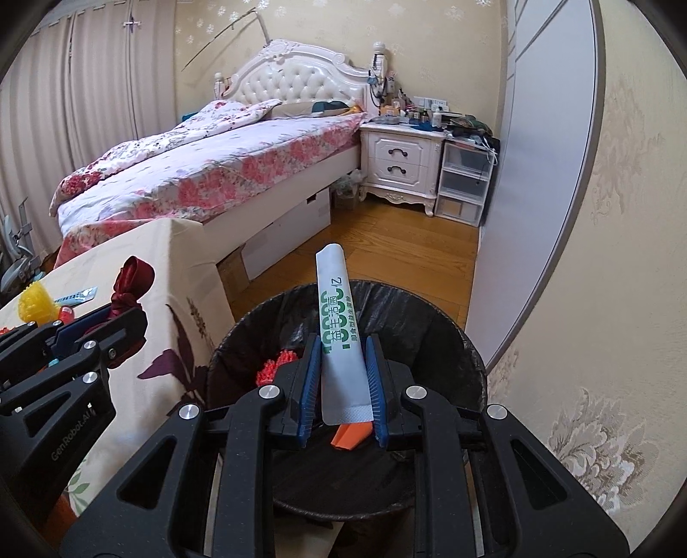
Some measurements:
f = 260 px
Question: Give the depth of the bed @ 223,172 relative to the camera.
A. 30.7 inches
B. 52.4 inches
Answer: A

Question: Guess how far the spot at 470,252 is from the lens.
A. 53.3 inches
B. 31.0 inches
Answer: A

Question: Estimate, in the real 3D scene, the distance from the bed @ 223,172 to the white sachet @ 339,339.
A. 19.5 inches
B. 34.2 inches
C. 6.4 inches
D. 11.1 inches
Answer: B

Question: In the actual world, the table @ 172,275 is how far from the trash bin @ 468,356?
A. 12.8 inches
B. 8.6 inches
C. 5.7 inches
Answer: A

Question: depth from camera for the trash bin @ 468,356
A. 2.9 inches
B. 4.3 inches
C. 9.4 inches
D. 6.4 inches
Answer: C

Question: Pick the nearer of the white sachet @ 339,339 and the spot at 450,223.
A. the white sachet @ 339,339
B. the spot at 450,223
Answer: A

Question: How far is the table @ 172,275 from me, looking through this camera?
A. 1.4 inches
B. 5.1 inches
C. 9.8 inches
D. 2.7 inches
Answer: C

